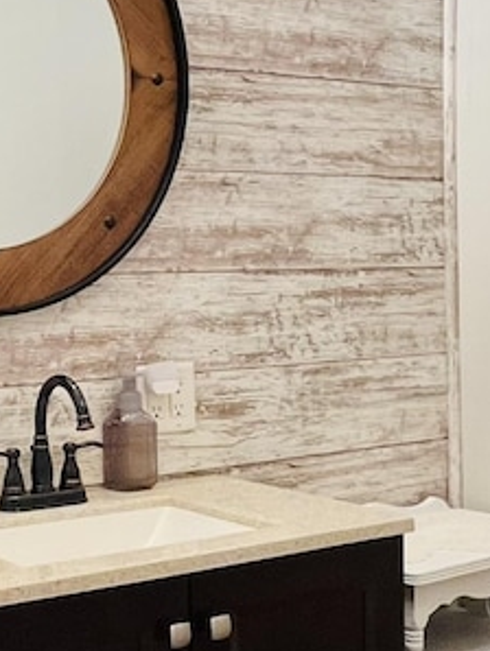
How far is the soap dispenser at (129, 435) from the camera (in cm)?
209.4
